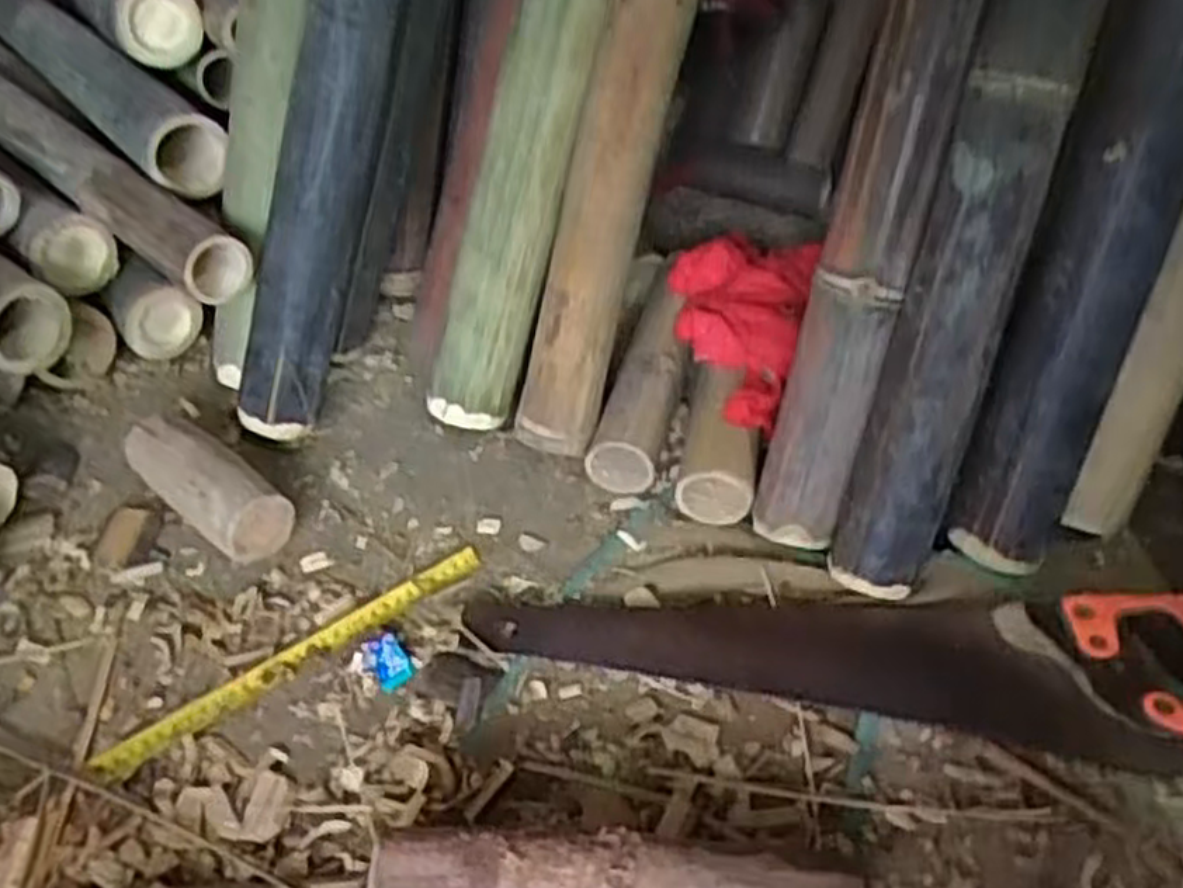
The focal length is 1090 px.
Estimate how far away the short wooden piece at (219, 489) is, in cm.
84.0
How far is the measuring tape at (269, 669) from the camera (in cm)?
75.0
